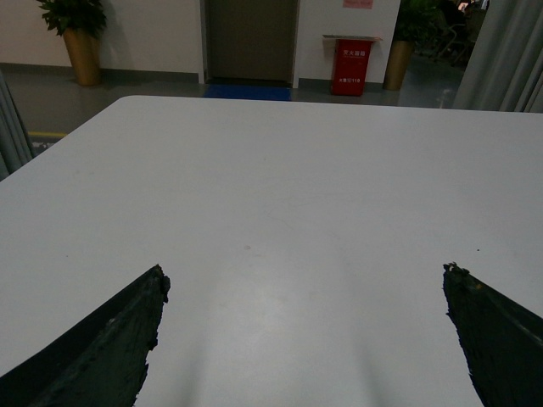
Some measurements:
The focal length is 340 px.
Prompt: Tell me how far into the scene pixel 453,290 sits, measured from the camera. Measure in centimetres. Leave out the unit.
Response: 9.6

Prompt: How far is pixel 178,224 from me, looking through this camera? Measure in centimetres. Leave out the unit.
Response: 30.4

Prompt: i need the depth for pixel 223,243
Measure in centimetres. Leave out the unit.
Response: 28.3

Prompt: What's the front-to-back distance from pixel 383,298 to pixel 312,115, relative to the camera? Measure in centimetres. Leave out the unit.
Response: 37.2

